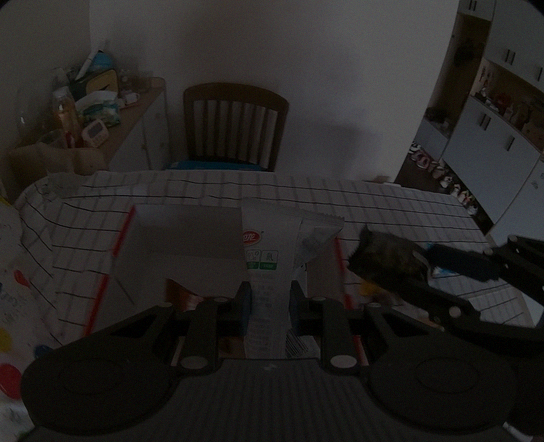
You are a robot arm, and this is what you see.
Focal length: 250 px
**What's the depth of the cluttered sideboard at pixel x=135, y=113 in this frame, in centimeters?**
66.6 centimetres

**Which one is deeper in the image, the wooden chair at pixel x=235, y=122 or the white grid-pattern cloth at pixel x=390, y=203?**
The wooden chair

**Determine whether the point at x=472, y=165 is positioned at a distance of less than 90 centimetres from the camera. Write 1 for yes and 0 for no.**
0

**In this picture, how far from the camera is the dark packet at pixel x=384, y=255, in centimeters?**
16.2 centimetres

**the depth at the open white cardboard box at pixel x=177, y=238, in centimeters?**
34.7 centimetres

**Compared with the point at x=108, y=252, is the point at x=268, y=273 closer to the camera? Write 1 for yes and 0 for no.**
1

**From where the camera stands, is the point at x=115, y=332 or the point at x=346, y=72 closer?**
The point at x=115, y=332

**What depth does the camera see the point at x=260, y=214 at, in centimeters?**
14.5 centimetres

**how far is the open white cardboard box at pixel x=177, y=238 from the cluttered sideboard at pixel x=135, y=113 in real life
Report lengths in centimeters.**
57.2 centimetres

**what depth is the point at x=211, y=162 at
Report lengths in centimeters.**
108.7 centimetres

